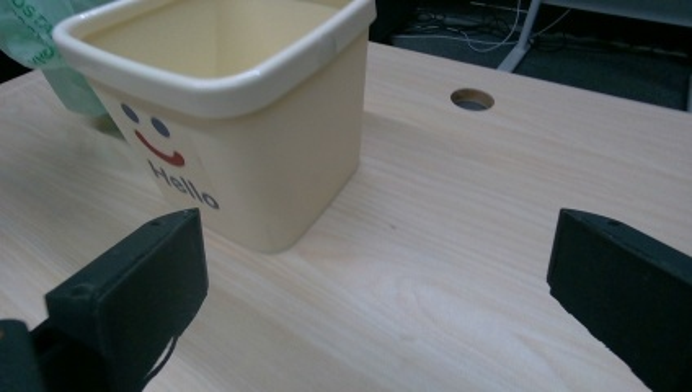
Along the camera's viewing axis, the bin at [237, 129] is 17.9 cm out.
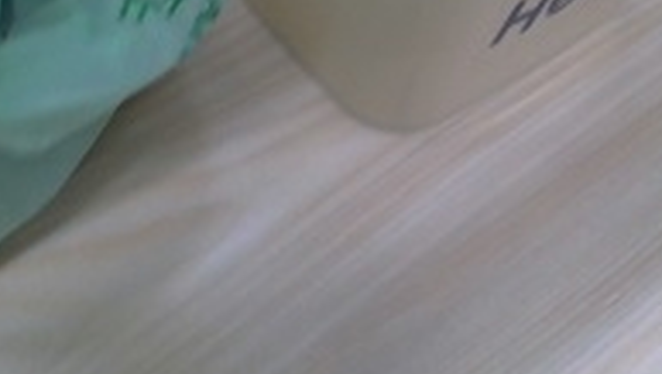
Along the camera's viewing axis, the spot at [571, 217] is 25.9 cm out.
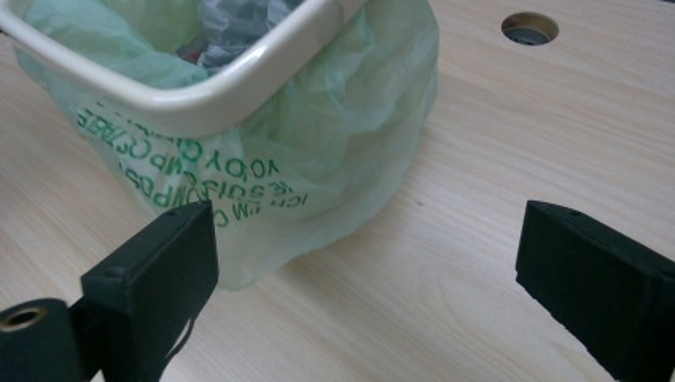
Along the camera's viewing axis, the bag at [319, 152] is 16.3 cm out.
